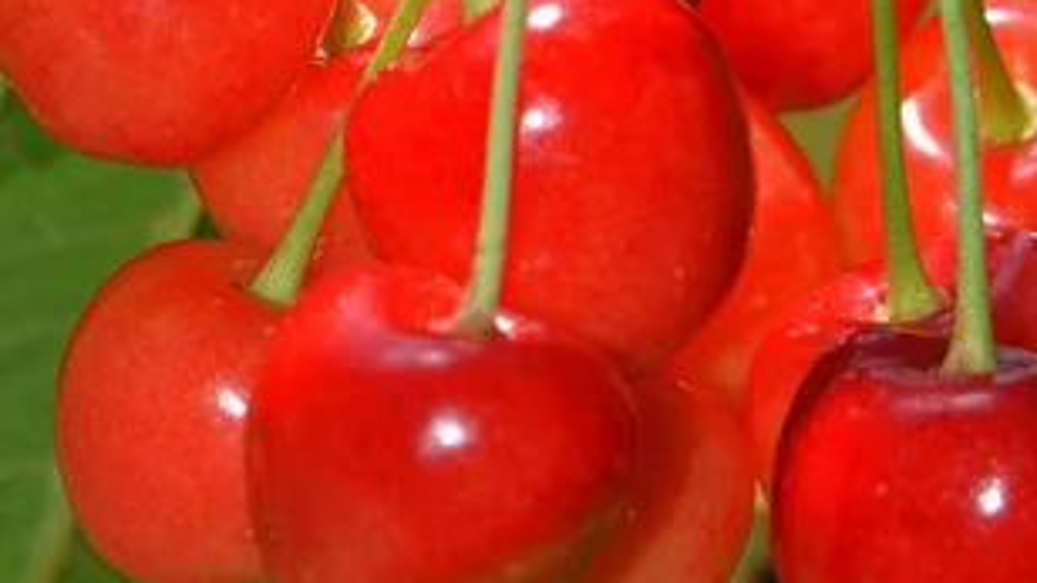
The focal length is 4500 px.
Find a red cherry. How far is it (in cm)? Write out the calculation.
Pixel: (574, 163)
Endpoints: (351, 116), (749, 203)
Span in the image = √((749 - 351)² + (203 - 116)²) = 407 px
Real span ≈ 2.1 cm
Depth = focal length · real span / span in the image = 4500 · 2.1 / 407 = 23.2 cm
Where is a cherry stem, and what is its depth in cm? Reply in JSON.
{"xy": [951, 8], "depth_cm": 23.8}
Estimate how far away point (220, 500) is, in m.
0.243
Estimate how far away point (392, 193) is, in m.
0.233
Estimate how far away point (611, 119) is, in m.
0.231
